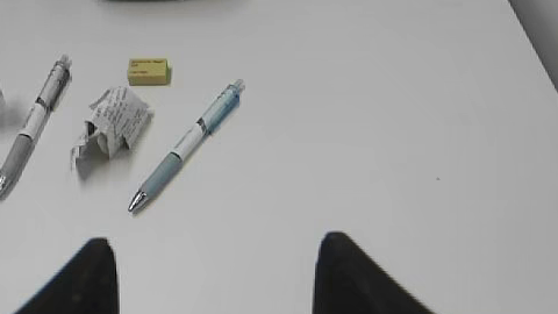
Q1. Is the target, the grey pen near (59, 77), left or right of where the fingers are?
A1. Left

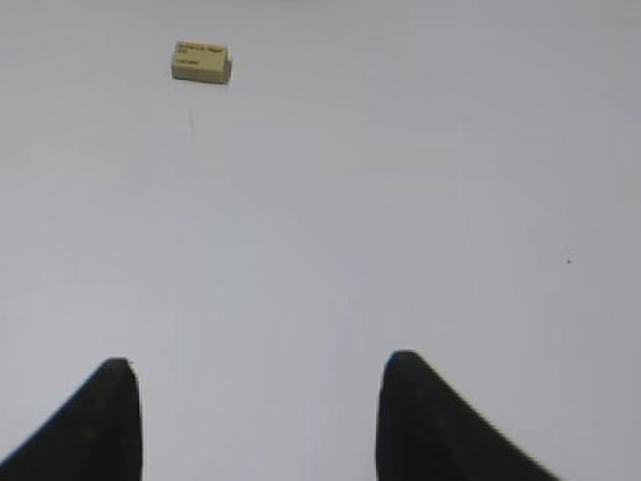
Q2. Is the target, the eraser near (197, 61), left or right of where the fingers are?
A2. Left

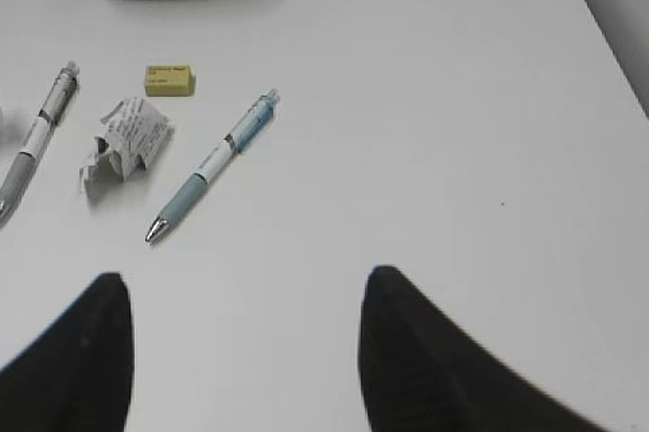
Q3. Is the target, the grey pen near (19, 174), left or right of where the fingers are?
A3. Left

